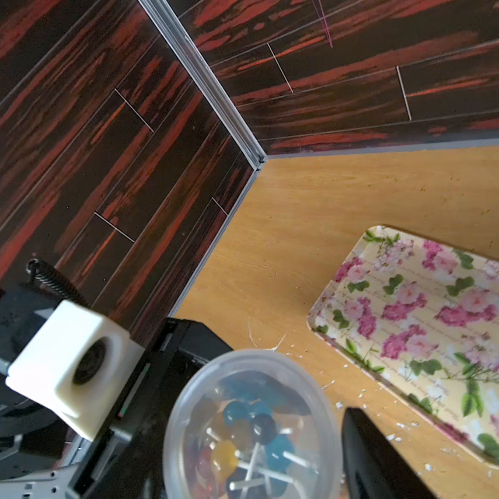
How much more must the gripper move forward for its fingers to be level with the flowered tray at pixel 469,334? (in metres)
0.236 metres
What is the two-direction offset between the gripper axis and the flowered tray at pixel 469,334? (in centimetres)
27.9 centimetres to the right, then 15.9 centimetres down
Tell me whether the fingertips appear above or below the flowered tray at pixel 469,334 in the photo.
below
